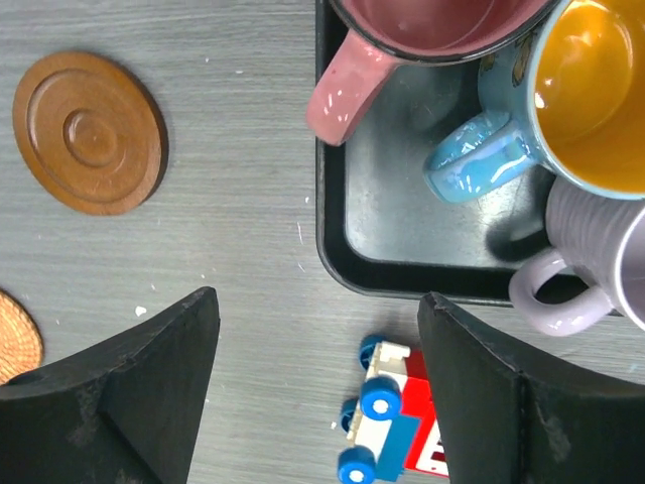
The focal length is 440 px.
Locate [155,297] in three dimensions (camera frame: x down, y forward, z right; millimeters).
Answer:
(45, 347, -133)

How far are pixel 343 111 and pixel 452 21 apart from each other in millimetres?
112

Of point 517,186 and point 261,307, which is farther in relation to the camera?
point 261,307

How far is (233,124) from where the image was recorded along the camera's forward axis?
0.287m

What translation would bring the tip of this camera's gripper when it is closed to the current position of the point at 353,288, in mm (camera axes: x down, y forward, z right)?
(12, 148, 23)

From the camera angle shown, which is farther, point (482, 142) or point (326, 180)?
point (326, 180)

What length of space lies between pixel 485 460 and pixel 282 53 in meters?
0.246

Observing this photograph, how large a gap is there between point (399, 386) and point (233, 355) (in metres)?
0.142

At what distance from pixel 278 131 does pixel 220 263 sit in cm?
10.8

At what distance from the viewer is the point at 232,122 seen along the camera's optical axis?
11.28 inches

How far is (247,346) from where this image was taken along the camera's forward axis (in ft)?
1.143

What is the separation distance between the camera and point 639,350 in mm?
294

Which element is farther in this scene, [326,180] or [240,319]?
[240,319]

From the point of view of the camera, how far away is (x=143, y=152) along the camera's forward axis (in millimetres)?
294

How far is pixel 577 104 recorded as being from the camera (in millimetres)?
240

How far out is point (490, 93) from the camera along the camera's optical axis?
208 millimetres

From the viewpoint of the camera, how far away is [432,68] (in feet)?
0.835

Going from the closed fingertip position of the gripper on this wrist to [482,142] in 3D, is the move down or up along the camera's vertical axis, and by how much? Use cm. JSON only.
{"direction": "up", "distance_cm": 6.1}

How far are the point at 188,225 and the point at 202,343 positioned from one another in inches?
7.94

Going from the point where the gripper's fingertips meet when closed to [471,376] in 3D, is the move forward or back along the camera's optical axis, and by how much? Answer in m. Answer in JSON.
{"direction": "back", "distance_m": 0.051}

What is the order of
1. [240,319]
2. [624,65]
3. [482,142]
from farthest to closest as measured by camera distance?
[240,319] → [624,65] → [482,142]

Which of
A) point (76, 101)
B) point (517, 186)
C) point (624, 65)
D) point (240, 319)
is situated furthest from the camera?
point (240, 319)

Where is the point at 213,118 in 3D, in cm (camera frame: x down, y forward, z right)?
(-8.1, 28.8, -7.2)

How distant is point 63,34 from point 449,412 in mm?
320

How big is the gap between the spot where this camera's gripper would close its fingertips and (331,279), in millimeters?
166

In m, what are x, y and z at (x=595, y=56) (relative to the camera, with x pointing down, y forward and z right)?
(-0.099, 0.231, 0.146)

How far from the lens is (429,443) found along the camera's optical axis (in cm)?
29.8
